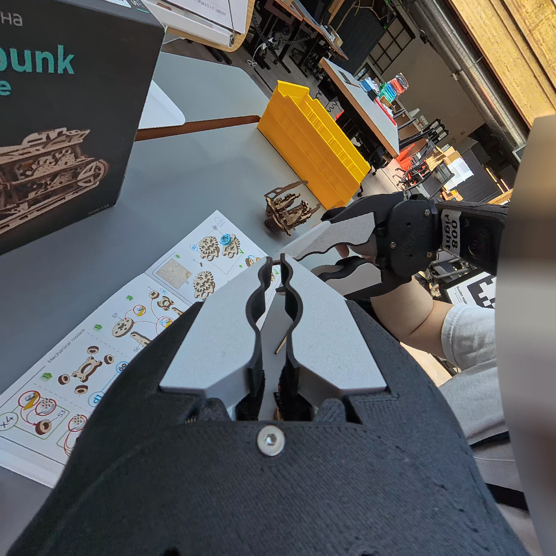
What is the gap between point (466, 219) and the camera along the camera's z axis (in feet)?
0.572

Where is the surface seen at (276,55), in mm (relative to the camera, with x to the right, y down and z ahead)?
(-16, -3572, 3740)

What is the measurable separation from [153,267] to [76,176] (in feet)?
0.319

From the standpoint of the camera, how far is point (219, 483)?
0.044m

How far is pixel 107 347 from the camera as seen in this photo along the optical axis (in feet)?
0.596

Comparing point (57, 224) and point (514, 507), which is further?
point (514, 507)

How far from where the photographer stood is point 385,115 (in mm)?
2502

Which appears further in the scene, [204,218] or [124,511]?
[204,218]

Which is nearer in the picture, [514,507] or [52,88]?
[52,88]

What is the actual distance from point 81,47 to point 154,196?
186mm

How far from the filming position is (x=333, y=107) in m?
2.509

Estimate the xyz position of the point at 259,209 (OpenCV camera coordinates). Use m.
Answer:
(-0.034, -0.123, 0.416)

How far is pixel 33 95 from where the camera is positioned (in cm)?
11.2

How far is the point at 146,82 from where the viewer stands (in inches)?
6.27

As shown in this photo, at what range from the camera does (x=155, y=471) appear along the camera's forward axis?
4.6 cm

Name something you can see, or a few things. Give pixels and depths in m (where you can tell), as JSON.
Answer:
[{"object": "grey table", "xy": [186, 180], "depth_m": 0.336}, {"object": "instruction booklet", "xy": [126, 325], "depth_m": 0.194}, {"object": "yellow bin", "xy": [313, 144], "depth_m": 0.523}, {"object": "small dark wooden assembly", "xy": [287, 210]}, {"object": "thin wooden stick", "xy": [282, 343]}, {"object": "black kit box", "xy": [69, 120], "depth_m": 0.136}]

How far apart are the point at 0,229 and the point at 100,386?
0.127 m

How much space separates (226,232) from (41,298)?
0.207 m
